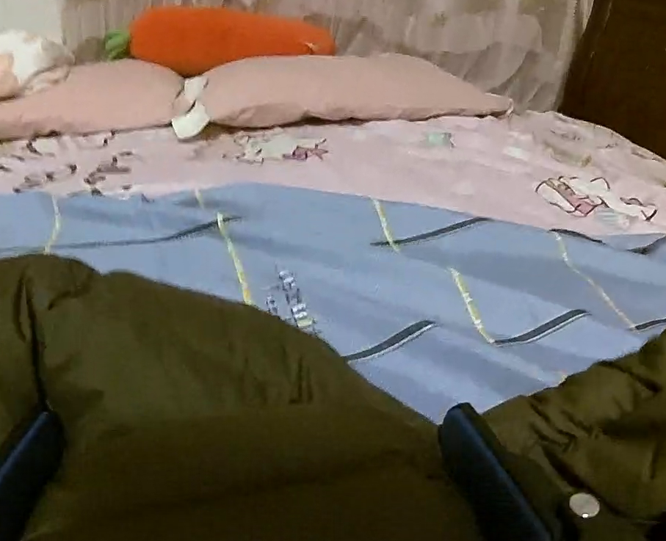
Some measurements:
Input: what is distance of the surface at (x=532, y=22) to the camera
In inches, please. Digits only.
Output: 46.0
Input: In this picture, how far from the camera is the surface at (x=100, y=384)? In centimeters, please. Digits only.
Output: 10.7
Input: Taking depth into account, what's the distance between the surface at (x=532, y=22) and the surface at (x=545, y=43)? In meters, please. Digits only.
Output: 0.084
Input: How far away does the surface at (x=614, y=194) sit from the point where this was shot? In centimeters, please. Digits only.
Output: 59.1
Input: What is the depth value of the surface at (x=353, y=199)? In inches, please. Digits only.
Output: 16.6
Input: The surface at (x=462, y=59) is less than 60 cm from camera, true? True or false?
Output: False
